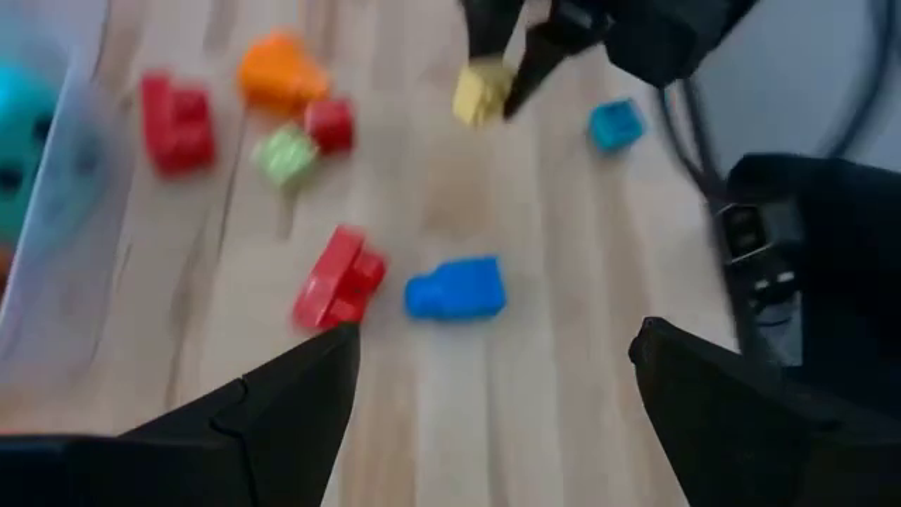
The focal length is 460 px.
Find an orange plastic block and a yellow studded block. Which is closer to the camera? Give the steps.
Orange plastic block: pixel (283, 78), depth ≈ 31.8 cm
Yellow studded block: pixel (486, 78), depth ≈ 27.1 cm
Comparison: 27.1 < 31.8
Answer: yellow studded block
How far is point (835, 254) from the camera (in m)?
0.345
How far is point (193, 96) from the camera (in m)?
0.311
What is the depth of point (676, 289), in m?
0.338
